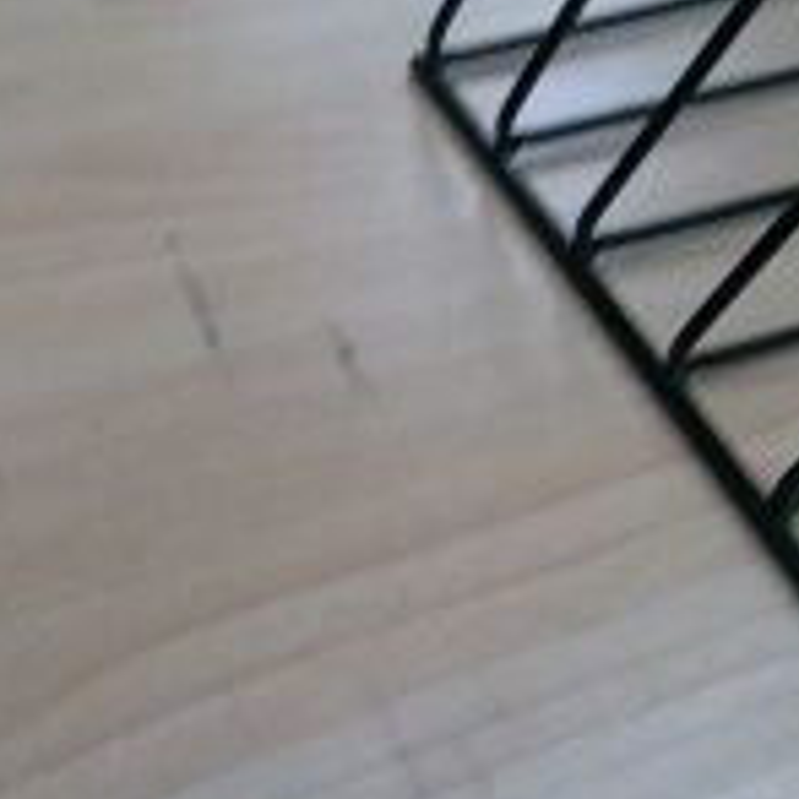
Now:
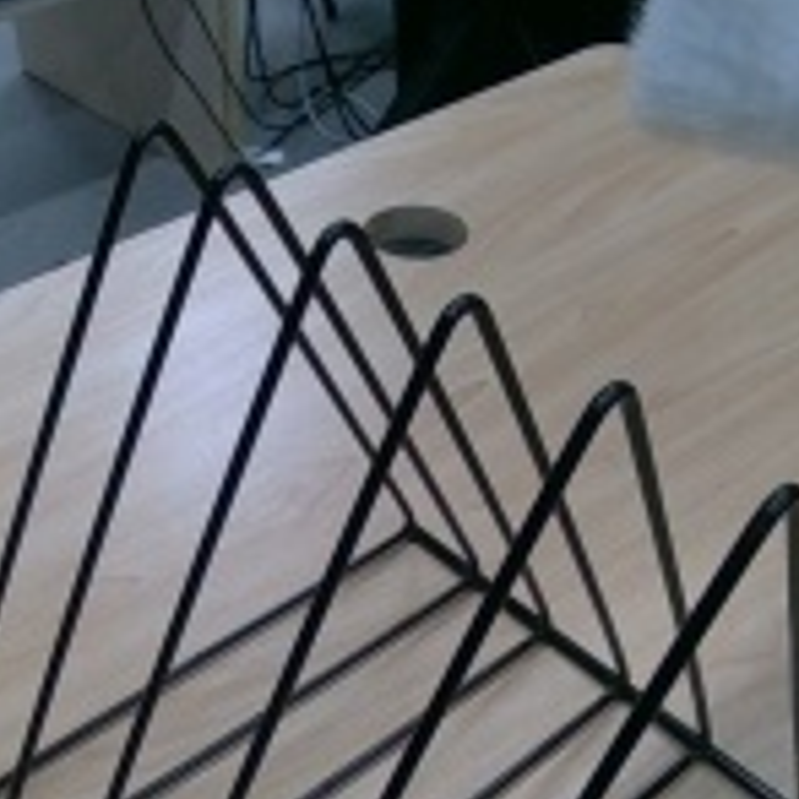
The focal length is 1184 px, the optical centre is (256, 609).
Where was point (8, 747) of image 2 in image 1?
[540, 5]
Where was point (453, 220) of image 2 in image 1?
out of view
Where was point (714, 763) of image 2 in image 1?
out of view
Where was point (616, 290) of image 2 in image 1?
out of view
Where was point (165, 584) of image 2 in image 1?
out of view
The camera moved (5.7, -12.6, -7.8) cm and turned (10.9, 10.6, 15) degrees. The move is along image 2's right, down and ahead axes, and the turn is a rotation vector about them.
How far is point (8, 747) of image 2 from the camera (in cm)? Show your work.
Same point in image 1: (540, 5)
Lens distortion: small
With the camera's turn undone = (540, 5) rotated by (-10.9, -10.6, -15) degrees = (183, 252)
Shift in y = 252 − 747 = -495 px
Pixels from centre = 252 − 609 = -357 px
Depth = (focal length × move down − pixels from centre × move ahead) ÷ shift = (1184 × (-12.6) − (-357) × (-7.8)) ÷ (-495) = (-14918.4 − 2784.6) ÷ (-495) = -17703 ÷ (-495) = 35.8 cm
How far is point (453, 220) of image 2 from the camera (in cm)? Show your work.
Same point in image 1: out of view, so can't triangulate
Depth ≈ 55.7 cm
